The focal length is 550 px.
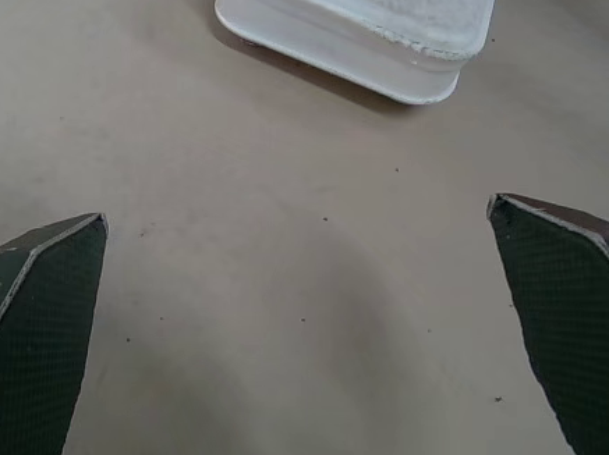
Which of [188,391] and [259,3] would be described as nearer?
[188,391]

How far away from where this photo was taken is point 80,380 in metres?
0.08

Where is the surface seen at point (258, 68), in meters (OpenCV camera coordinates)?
(-0.014, -0.049, 0.168)

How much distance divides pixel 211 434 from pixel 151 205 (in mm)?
55

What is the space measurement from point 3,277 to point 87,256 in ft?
0.07

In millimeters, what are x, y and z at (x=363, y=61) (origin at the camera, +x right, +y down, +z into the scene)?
(17, -50, 164)

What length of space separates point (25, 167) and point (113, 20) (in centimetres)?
6.2

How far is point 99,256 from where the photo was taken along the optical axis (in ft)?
0.30

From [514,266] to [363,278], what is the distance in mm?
45

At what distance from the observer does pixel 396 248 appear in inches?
5.71

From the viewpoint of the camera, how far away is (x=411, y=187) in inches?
6.26

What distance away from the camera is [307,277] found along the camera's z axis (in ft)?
0.44

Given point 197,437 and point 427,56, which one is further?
point 427,56

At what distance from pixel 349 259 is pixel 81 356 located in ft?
0.24

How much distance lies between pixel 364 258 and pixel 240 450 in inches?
2.19

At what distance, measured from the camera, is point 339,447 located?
115mm

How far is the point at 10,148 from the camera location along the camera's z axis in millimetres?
127

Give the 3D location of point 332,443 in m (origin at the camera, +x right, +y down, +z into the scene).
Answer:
(0.005, 0.044, 0.115)

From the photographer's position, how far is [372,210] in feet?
0.49

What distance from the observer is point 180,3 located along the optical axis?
174 millimetres
